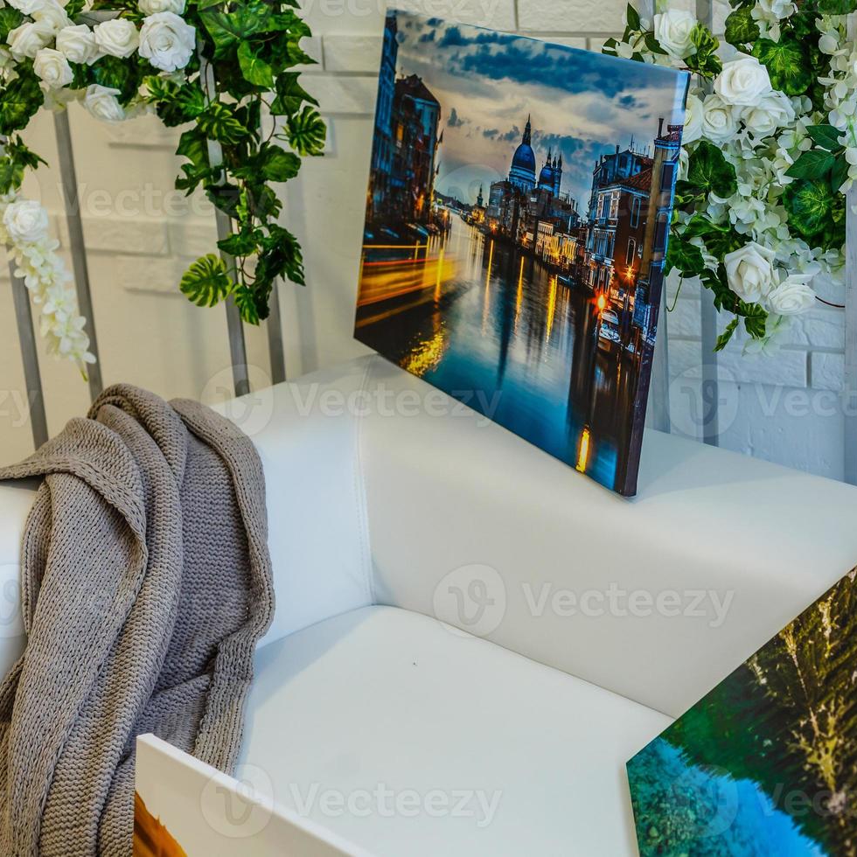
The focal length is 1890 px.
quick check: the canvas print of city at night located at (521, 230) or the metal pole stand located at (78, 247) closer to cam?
The canvas print of city at night.
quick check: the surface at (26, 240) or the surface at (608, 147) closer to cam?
The surface at (608, 147).
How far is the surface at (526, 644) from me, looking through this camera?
The depth is 2.91 metres.
